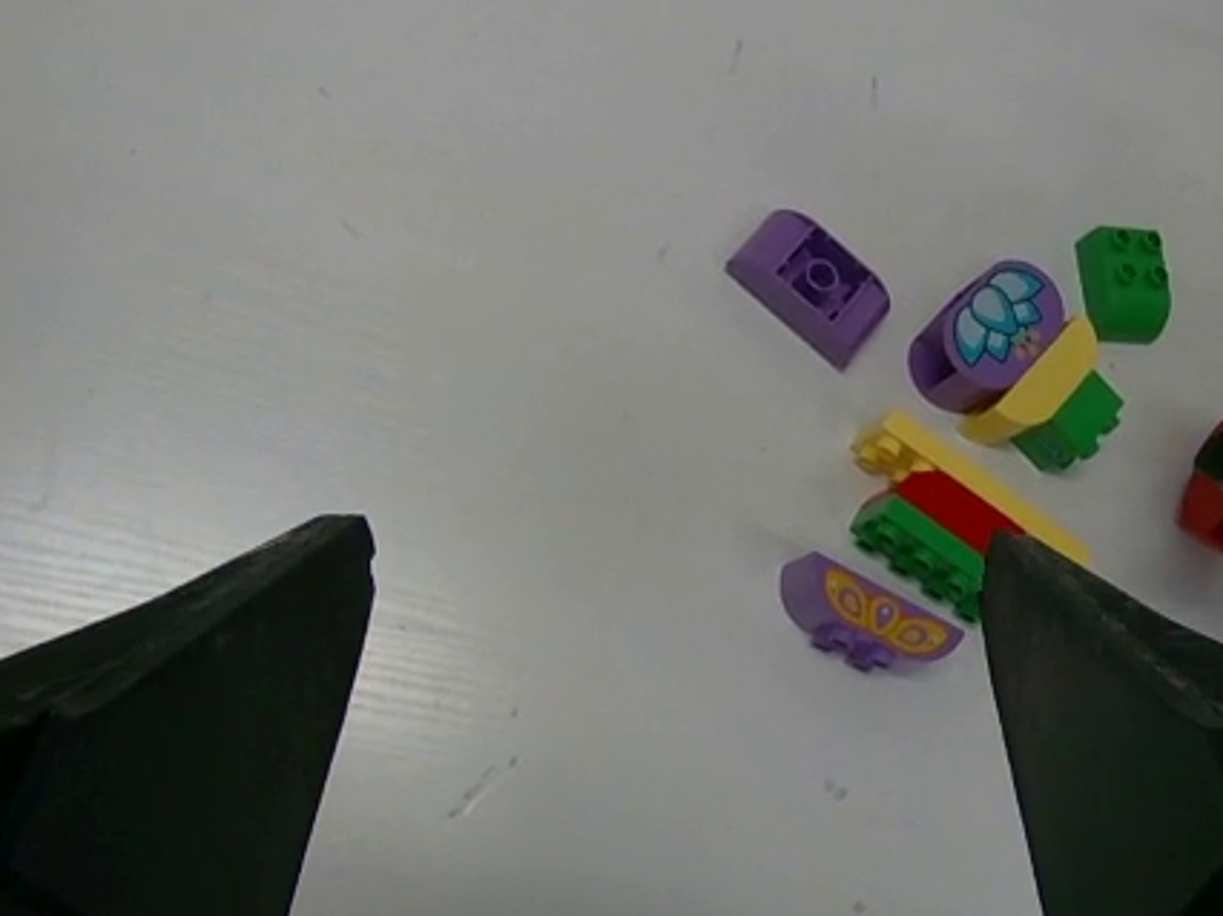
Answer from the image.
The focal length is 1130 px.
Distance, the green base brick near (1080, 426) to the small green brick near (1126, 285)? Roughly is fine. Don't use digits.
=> eight centimetres
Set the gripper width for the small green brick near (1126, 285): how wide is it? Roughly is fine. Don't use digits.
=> four centimetres
